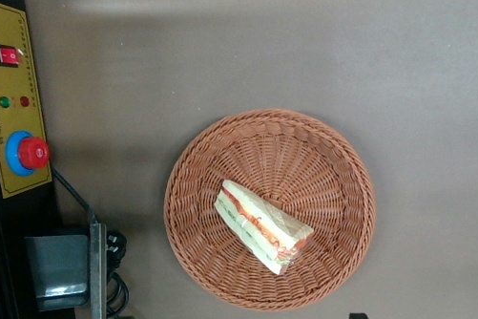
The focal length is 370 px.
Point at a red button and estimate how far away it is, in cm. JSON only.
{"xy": [35, 153], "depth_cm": 48.0}
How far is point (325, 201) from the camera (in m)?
0.56
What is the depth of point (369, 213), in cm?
52.1
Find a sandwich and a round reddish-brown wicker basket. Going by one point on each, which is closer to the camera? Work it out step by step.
Sandwich: at (262, 227), depth ≈ 47.7 cm
Round reddish-brown wicker basket: at (208, 254), depth ≈ 56.0 cm
Compare the depths: 47.7 < 56.0
Answer: sandwich
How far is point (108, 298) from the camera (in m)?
0.59
